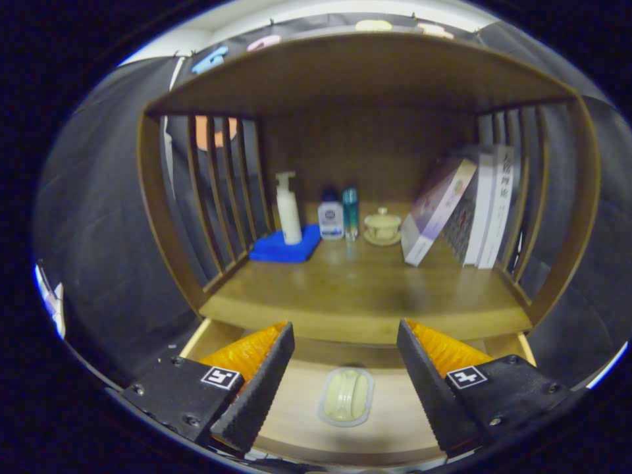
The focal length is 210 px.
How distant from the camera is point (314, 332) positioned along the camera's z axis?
25.1 centimetres

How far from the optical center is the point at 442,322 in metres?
0.22

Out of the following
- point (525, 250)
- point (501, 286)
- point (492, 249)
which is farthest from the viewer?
point (492, 249)

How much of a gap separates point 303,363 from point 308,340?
0.389ft

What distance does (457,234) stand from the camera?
1.198 feet

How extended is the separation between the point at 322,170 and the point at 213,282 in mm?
364

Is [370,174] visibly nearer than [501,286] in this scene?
No

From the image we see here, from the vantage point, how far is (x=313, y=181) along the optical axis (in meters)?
0.50

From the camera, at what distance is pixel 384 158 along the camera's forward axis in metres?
0.43

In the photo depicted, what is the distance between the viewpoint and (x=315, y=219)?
54.6cm

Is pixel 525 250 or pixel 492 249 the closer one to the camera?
pixel 525 250

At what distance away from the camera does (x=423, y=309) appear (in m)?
0.26

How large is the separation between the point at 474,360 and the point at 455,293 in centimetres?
24.8

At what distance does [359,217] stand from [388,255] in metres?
0.14

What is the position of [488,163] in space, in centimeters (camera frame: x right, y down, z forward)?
(27.1, -14.1, 23.4)

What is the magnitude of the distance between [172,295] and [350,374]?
1141 millimetres

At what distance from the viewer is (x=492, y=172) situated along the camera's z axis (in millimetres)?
238

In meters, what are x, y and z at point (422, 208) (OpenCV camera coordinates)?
(0.213, -0.068, 0.388)

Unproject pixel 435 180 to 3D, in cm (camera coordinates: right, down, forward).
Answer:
(23.6, -13.4, 36.3)

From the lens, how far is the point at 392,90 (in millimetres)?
258

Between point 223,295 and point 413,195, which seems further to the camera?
point 413,195

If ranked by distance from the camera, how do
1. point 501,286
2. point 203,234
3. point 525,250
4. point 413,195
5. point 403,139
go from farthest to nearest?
point 203,234
point 413,195
point 403,139
point 501,286
point 525,250

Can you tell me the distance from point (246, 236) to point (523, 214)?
544 millimetres
